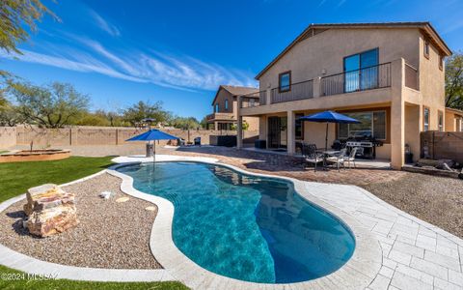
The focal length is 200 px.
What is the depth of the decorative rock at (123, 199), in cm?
563.3
